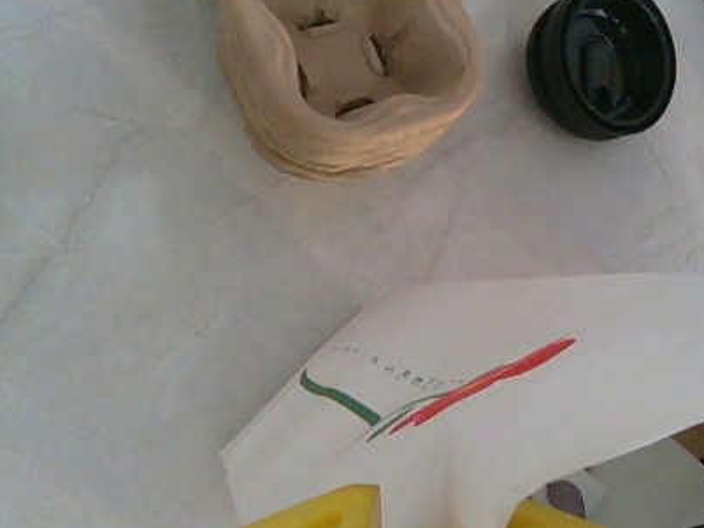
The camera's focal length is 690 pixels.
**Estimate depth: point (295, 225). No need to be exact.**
That's 36 cm.

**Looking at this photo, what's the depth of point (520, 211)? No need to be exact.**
Maybe 40 cm.

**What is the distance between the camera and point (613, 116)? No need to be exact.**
Depth: 39 cm.

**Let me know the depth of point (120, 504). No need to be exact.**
Roughly 31 cm.

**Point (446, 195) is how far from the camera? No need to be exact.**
Close to 39 cm.

